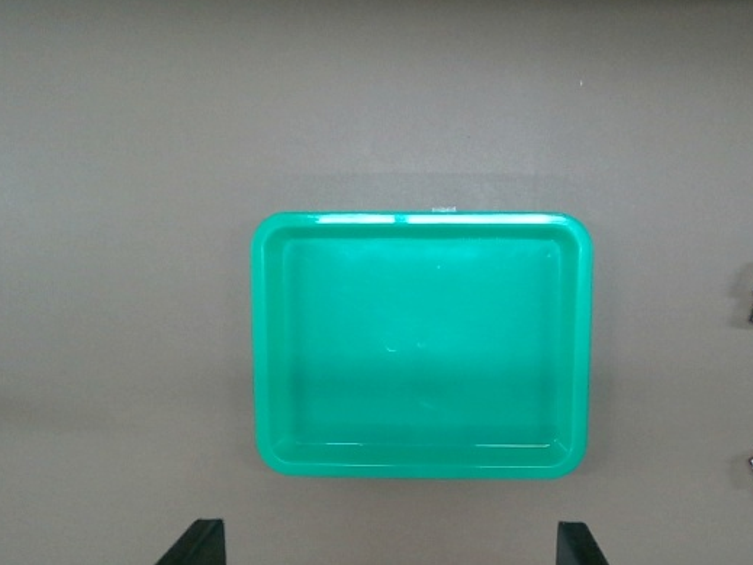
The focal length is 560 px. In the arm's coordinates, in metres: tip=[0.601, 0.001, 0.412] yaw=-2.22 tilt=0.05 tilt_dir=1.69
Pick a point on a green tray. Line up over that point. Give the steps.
Green tray: at (421, 340)
Where the gripper would land: (432, 332)
Error right in the picture: about -0.012 m
Error up in the picture: about -0.008 m
Picture right, in the arm's axes = (cos(yaw), sin(yaw)) = (cos(-2.22), sin(-2.22)) = (-0.605, -0.797)
Picture up, in the arm's axes = (-sin(yaw), cos(yaw)) = (0.797, -0.605)
Move = error right * picture right + error up * picture up = -0.012 * (-0.605, -0.797) + (-0.008) * (0.797, -0.605) = (0.001, 0.014) m
New position = tip + move = (0.601, 0.001) + (0.001, 0.014) = (0.602, 0.015) m
Distance to move = sqrt(0.001^2 + 0.014^2) = 0.014 m
Lined up to begin with (within 0.02 m)? 0.014 < 0.02, so yes
